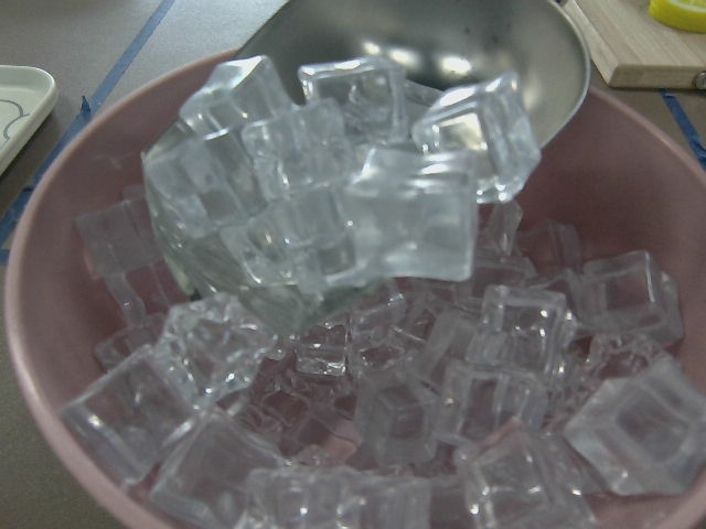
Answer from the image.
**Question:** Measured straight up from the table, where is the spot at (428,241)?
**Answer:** It's 0.129 m up.

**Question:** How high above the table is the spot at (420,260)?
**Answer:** Its height is 0.125 m.

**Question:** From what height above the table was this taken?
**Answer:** The camera is at 0.199 m.

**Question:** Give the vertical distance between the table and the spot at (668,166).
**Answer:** It's 0.093 m up.

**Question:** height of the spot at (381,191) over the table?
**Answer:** Its height is 0.134 m.

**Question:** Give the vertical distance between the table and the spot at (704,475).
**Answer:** Its height is 0.091 m.

